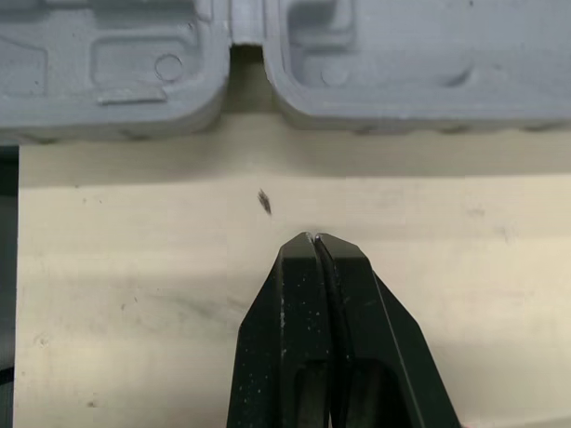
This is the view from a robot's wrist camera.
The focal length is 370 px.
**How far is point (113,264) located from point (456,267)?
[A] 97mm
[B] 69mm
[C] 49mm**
[A] 97mm

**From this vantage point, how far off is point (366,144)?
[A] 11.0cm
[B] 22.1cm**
[A] 11.0cm

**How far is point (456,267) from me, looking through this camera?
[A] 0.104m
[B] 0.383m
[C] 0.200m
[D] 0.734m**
[A] 0.104m

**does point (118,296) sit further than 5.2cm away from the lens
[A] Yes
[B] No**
[A] Yes

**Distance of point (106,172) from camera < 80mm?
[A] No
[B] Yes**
[A] No

